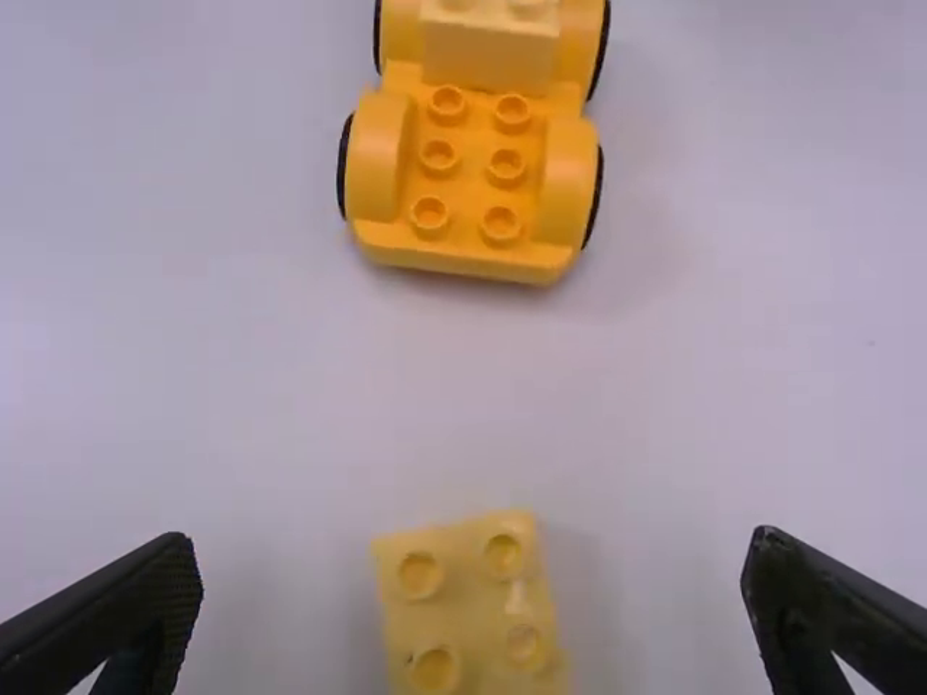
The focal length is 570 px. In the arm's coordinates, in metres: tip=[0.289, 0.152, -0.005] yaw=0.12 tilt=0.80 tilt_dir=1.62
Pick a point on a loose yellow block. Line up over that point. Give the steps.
Loose yellow block: pixel (471, 610)
Spot straight below the gripper: (464, 561)
Gap right in the picture ≈ 0.001 m
Gap up in the picture ≈ -0.009 m
Picture right, in the arm's axes = (cos(yaw), sin(yaw)) = (cos(0.12), sin(0.12)) = (0.993, 0.120)
Picture up, in the arm's axes = (-sin(yaw), cos(yaw)) = (-0.120, 0.993)
Move = gap right · picture right + gap up · picture up = 0.001 · (0.993, 0.120) + (-0.009) · (-0.120, 0.993) = (0.002, -0.009) m
New position = tip + move = (0.289, 0.152) + (0.002, -0.009) = (0.291, 0.143) m
Length of the move = √(0.002² + (-0.009)²) = 0.009 m
Lined up before moving (within 0.02 m)? 0.009 < 0.02, so yes
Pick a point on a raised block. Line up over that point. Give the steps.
Raised block: pixel (493, 49)
Spot straight below the gripper: (464, 561)
Gap right in the picture ≈ 0.006 m
Gap up in the picture ≈ 0.112 m
Picture right, in the arm's axes = (cos(yaw), sin(yaw)) = (cos(0.12), sin(0.12)) = (0.993, 0.120)
Picture up, in the arm's axes = (-sin(yaw), cos(yaw)) = (-0.120, 0.993)
Move = gap right · picture right + gap up · picture up = 0.006 · (0.993, 0.120) + 0.112 · (-0.120, 0.993) = (-0.007, 0.112) m
New position = tip + move = (0.289, 0.152) + (-0.007, 0.112) = (0.282, 0.264) m
Length of the move = √((-0.007)² + 0.112²) = 0.112 m
Lined up before moving (within 0.02 m)? 0.112 ≥ 0.02, so no
